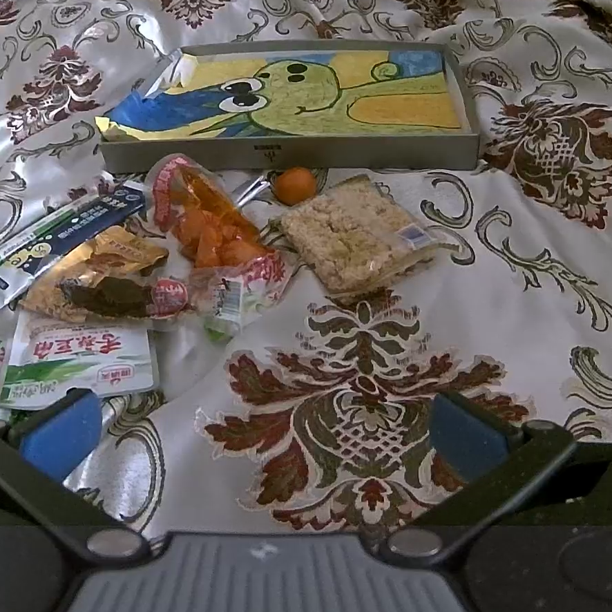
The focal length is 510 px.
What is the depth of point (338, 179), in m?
0.43
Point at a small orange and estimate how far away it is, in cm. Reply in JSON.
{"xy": [295, 185], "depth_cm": 41.9}
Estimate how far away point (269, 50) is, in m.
0.63
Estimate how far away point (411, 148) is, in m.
0.41
